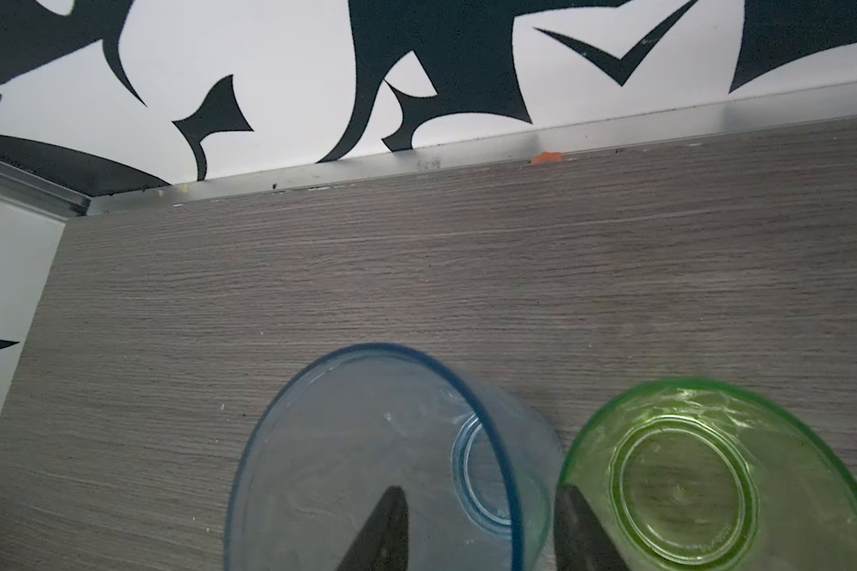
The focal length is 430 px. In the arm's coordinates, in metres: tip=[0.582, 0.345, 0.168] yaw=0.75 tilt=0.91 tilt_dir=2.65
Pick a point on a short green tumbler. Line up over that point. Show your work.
Short green tumbler: pixel (730, 507)
Spot straight below the gripper: (584, 468)
Error right in the image: about 0.063 m
Error up in the image: about -0.014 m
Image right, in the arm's axes = (cos(yaw), sin(yaw)) = (cos(0.75), sin(0.75)) = (0.732, 0.682)
Image up, in the arm's axes = (-sin(yaw), cos(yaw)) = (-0.682, 0.732)
Move = error right * image right + error up * image up = 0.063 * (0.732, 0.682) + (-0.014) * (-0.682, 0.732) = (0.056, 0.033) m
Goal = tip + move = (0.582, 0.345) + (0.056, 0.033) = (0.638, 0.378) m
Distance to move = sqrt(0.056^2 + 0.033^2) = 0.065 m
Lined up already (within 0.02 m)? 0.065 >= 0.02, so no
